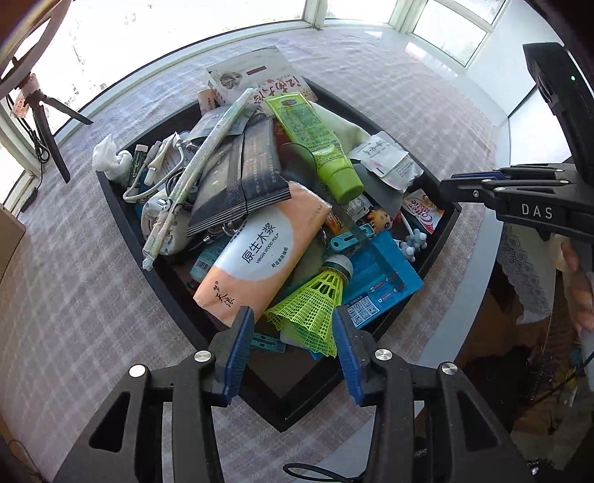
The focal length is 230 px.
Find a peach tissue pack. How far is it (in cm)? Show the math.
Location: (260, 256)
Edge pixels: (235, 235), (290, 273)
Apparent size = √((290 - 235)² + (273 - 235)²) = 67 px
True size ≈ 4.1 cm
Distance = focal length · true size / apparent size = 230 · 4.1 / 67 = 14.1 cm
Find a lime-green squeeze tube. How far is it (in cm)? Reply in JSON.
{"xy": [316, 138], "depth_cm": 20.1}
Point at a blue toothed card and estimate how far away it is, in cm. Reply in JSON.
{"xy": [382, 275], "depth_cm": 19.1}
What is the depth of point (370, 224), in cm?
20.9
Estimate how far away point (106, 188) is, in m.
0.174
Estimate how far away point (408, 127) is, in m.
0.330
